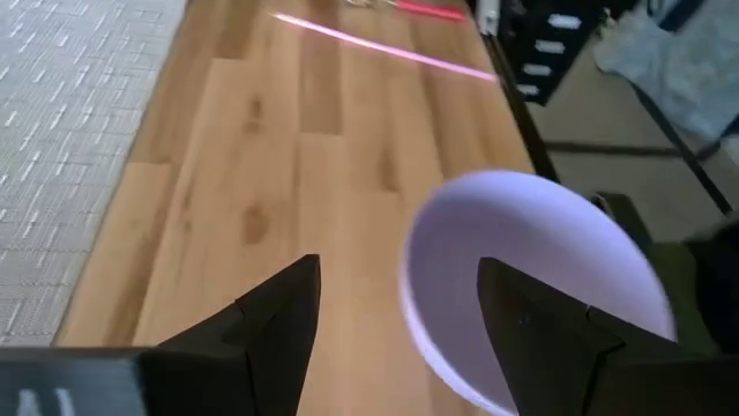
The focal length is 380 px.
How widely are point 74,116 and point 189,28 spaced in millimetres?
157

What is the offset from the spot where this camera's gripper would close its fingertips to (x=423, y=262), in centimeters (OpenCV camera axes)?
(2.0, 1.1, 11.1)

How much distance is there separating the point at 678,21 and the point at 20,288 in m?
0.776

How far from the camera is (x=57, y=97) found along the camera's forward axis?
32.5 cm

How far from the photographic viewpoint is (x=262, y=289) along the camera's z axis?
8.1cm

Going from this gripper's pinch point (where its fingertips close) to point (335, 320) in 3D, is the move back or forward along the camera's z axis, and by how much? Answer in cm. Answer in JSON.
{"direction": "forward", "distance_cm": 14.2}

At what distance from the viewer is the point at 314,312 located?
0.315 ft

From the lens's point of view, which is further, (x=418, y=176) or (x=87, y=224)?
(x=418, y=176)

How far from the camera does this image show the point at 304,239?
0.282 metres

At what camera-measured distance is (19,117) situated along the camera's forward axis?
1.009 ft

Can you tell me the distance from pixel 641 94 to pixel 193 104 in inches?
88.22

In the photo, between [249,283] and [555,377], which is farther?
[249,283]

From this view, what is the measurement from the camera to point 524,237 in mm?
263

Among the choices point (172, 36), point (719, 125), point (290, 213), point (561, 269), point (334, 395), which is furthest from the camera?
point (719, 125)

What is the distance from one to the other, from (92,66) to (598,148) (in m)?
1.770

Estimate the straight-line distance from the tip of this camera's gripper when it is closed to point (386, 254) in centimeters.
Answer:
17.5

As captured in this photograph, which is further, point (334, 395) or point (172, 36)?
point (172, 36)

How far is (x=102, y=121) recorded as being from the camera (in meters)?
0.317

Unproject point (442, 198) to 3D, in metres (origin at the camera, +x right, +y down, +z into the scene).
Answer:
(0.043, -0.008, 0.229)

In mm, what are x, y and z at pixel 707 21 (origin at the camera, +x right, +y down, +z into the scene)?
(1439, -815, 1592)

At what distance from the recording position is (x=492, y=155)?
14.10 inches

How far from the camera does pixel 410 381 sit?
0.237m

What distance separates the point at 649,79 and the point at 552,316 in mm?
2359

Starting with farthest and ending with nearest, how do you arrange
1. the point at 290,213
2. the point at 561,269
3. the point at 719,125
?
1. the point at 719,125
2. the point at 290,213
3. the point at 561,269

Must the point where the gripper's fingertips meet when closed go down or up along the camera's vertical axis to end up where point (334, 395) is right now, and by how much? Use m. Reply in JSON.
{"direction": "down", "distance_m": 0.093}

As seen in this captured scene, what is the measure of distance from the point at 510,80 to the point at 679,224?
1.427 meters

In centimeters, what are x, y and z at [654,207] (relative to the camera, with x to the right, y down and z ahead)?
(110.3, -1.5, 144.7)
